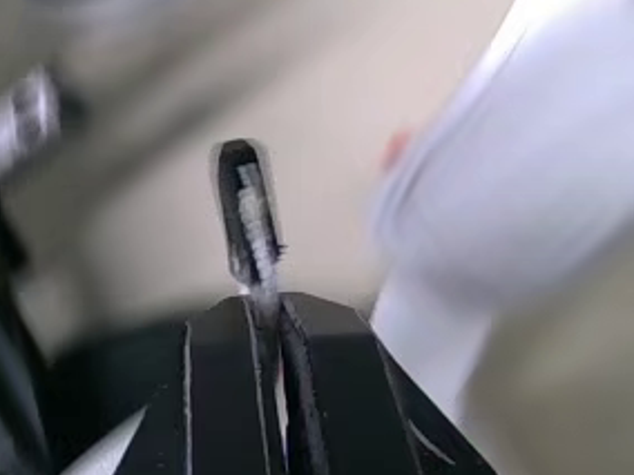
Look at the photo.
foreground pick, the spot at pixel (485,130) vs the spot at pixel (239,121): the spot at pixel (485,130)
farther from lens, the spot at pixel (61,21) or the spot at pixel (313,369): the spot at pixel (61,21)
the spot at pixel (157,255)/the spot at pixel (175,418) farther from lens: the spot at pixel (157,255)
